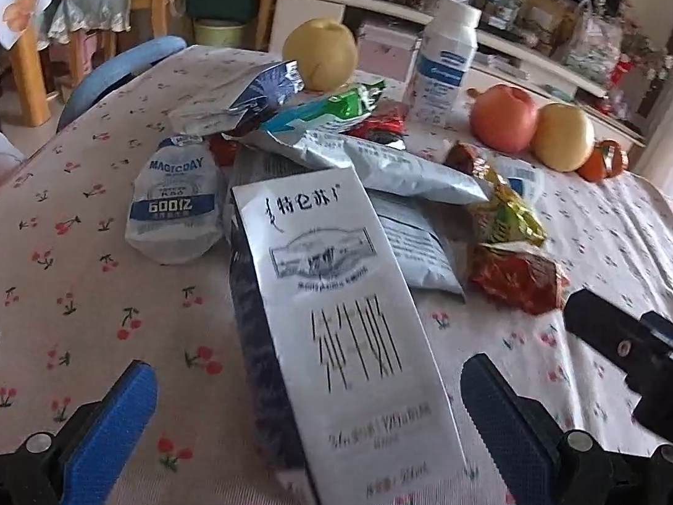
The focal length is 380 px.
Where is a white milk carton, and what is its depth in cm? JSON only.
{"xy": [356, 428], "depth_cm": 11.3}
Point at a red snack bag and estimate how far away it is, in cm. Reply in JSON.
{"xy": [524, 279], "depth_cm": 19.6}
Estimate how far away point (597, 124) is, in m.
1.194
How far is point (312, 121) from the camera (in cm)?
21.1
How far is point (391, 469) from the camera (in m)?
0.108
